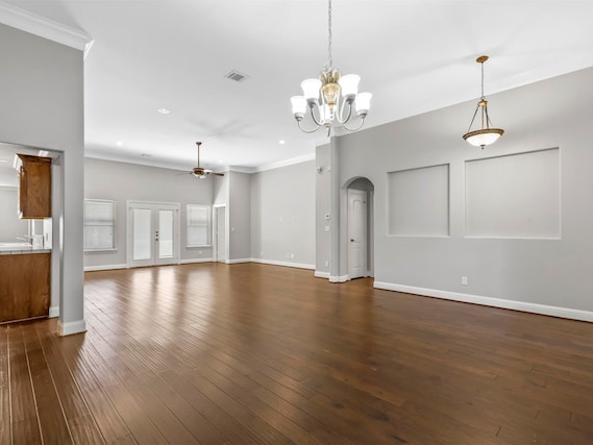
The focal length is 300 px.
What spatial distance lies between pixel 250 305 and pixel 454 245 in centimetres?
350

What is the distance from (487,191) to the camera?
4.89 meters

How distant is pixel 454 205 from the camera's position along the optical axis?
5155mm

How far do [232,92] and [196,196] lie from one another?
6375 millimetres

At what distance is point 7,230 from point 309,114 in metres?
9.85

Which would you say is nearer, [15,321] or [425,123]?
[15,321]

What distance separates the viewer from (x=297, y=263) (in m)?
9.20

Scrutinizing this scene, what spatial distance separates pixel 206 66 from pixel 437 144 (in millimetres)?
3921

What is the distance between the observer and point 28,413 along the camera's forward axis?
1.86m

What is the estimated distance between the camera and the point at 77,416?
1.85 metres

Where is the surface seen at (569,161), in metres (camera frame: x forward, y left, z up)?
(4.18, -3.60, 0.82)

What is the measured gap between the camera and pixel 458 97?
500cm

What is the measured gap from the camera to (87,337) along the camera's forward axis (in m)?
3.23

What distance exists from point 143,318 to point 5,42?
339 cm

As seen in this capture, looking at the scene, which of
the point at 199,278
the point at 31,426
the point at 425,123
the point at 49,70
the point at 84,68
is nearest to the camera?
the point at 31,426

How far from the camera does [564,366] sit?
2739mm

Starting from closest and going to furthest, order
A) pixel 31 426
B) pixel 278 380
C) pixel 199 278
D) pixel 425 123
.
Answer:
pixel 31 426, pixel 278 380, pixel 425 123, pixel 199 278

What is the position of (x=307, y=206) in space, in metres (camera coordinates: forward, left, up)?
(8.93, -0.31, 0.47)

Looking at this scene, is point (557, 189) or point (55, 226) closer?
point (55, 226)

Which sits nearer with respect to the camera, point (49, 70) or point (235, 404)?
point (235, 404)

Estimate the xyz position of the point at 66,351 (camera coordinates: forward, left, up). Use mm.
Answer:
(2836, 2252, -1259)

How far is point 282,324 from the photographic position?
12.3 ft

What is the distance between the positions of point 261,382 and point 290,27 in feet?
11.3
